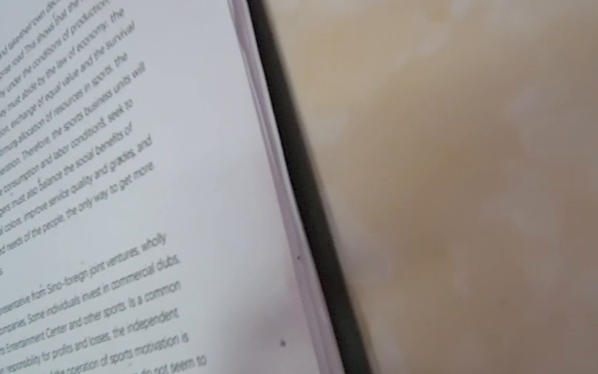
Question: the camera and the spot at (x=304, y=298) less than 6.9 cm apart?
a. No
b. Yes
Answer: a.

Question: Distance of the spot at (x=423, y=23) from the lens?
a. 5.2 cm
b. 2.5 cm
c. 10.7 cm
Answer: c.

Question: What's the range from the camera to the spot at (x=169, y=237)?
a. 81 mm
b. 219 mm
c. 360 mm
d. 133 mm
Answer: d.

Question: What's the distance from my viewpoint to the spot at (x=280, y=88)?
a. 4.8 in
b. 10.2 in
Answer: a.

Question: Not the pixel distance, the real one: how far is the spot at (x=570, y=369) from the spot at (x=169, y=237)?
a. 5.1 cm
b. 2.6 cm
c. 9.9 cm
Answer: c.

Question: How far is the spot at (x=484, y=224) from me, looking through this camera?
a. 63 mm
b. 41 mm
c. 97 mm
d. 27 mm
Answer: c.

